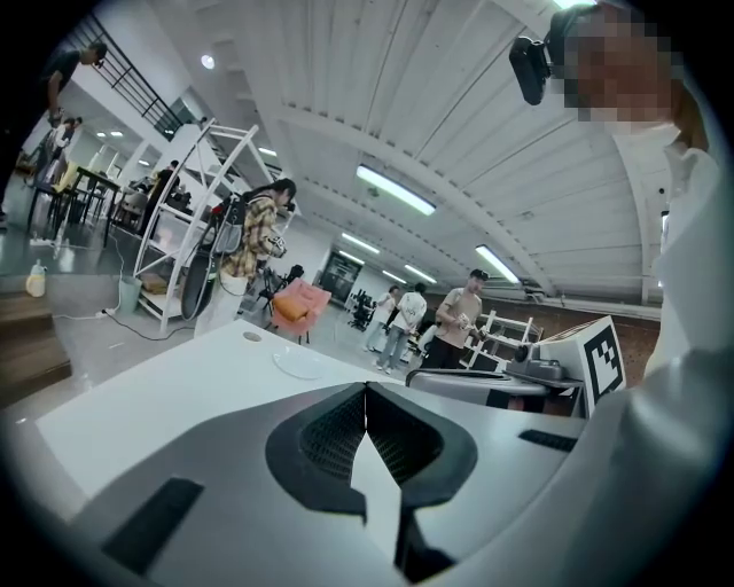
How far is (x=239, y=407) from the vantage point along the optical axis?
22.3cm

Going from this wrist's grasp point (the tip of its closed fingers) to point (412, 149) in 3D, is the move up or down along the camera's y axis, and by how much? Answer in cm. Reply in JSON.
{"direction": "up", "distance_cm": 186.0}

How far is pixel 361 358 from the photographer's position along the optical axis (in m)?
3.101

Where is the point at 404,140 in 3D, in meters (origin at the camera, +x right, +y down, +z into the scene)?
(0.458, -1.864, 1.641)

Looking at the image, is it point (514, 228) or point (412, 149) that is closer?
point (412, 149)

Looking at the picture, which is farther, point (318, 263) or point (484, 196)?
point (318, 263)

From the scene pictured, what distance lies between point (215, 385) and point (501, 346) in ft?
15.738

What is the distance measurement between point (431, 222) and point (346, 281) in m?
3.014

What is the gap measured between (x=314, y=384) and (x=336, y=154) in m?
3.152

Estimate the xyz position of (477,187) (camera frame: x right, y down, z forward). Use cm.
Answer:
(143.9, -140.0, 179.5)

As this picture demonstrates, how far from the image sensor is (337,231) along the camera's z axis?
4789mm

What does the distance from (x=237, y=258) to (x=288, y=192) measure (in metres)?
0.663

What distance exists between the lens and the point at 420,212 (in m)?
2.999

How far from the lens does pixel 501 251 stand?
2691 millimetres

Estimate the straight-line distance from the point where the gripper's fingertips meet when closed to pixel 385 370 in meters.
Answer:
3.033

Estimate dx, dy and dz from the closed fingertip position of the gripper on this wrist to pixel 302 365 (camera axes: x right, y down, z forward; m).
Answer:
(-0.191, 0.147, 0.353)

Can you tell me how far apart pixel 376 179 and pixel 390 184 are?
7.80 inches

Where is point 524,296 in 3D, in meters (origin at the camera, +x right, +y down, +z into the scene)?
(3.584, 0.013, 3.116)

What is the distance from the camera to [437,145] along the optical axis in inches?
59.47

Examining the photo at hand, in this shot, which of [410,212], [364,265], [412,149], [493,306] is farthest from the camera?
[364,265]

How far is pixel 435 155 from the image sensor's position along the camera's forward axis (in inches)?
65.47

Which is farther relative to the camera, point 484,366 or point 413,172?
point 484,366

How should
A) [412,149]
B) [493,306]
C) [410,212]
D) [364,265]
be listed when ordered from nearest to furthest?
[412,149] → [410,212] → [493,306] → [364,265]

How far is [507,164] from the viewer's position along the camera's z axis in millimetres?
1267

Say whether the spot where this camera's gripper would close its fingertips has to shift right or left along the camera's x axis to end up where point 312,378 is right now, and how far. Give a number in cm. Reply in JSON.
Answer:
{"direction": "left", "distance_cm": 14.8}

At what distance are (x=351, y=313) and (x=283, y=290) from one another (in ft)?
10.461

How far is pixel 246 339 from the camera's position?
1.427 feet
